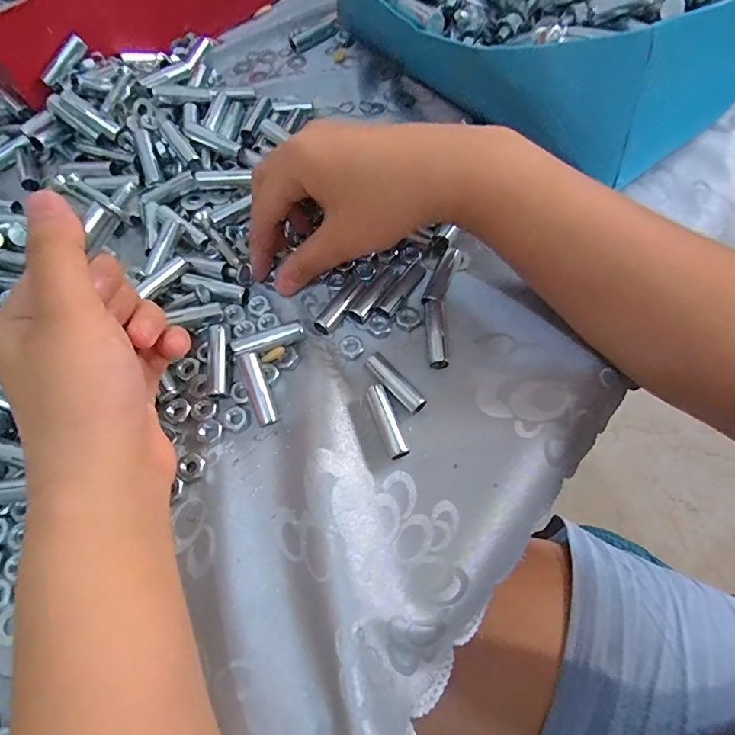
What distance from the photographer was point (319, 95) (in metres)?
0.36

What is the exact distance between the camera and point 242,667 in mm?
199

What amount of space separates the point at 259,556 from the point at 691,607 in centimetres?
29.8

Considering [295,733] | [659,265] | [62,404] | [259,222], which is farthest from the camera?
[259,222]

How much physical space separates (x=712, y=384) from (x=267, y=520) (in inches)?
9.02

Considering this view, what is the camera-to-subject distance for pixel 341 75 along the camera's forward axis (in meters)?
0.36

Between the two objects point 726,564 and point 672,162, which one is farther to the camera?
point 726,564

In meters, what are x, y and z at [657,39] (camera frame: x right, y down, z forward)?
(0.146, -0.165, 0.231)

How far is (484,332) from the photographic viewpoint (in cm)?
26.5

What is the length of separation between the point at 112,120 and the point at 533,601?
43.0 centimetres

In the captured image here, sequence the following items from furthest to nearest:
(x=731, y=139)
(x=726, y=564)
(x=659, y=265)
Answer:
(x=726, y=564) → (x=731, y=139) → (x=659, y=265)

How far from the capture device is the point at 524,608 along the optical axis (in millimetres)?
294

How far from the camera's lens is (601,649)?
0.28 meters

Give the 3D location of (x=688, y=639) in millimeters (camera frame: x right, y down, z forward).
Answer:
(205, 174, 293)

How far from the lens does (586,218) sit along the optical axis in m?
0.21

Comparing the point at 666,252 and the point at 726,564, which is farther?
the point at 726,564

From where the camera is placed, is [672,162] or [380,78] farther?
[380,78]

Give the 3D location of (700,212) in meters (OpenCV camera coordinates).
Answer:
(0.218, -0.102, 0.300)

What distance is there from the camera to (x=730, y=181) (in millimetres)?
305

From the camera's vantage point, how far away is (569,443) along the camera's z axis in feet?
0.80

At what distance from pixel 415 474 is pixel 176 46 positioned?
0.39m

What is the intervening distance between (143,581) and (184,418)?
9.8 centimetres

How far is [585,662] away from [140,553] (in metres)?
0.27
